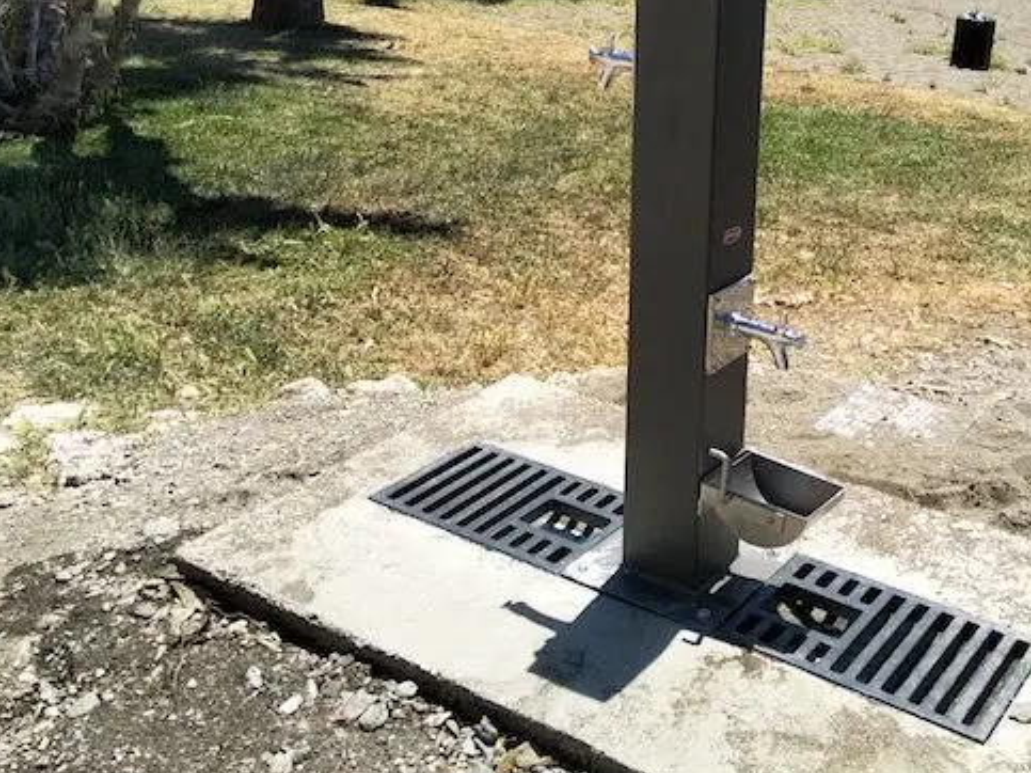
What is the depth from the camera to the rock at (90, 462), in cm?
442.2
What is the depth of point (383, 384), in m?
5.14
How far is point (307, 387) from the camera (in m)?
5.09
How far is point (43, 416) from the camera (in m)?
4.73
